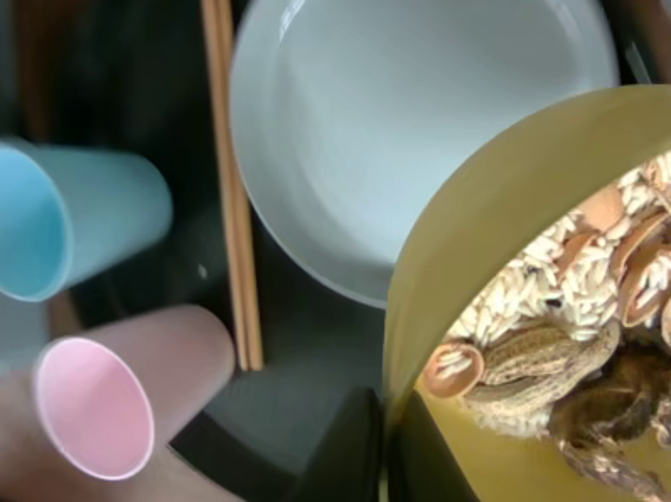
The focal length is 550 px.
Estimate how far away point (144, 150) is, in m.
0.334
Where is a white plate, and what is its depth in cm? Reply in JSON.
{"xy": [424, 24], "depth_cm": 25.9}
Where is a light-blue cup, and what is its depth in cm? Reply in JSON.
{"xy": [63, 208], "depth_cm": 24.9}
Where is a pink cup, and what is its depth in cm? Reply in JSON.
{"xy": [115, 389], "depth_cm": 30.4}
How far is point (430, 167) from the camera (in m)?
0.271
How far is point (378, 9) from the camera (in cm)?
26.5
